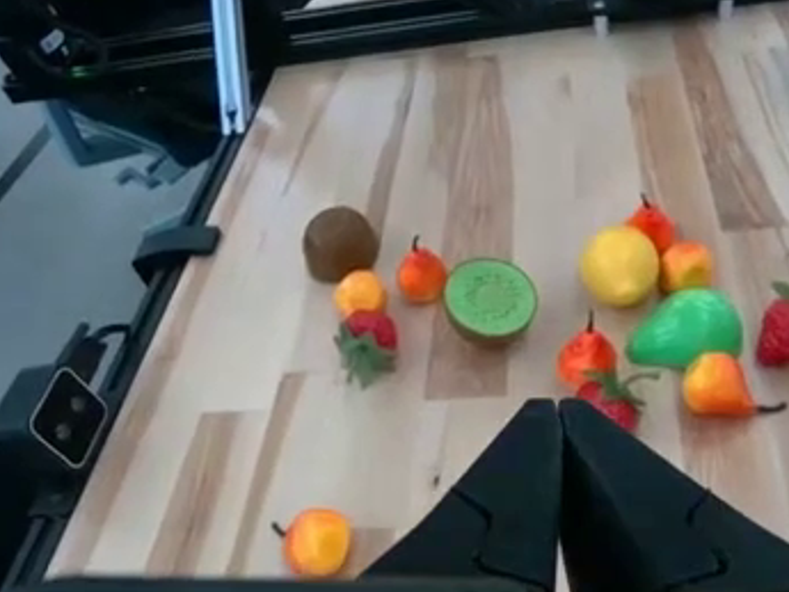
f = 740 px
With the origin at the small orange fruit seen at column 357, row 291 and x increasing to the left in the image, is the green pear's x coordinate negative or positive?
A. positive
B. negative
B
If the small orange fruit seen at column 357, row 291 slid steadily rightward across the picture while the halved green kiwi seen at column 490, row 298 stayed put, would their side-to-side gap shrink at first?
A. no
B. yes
B
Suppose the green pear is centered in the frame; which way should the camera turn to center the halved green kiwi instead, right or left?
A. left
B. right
A
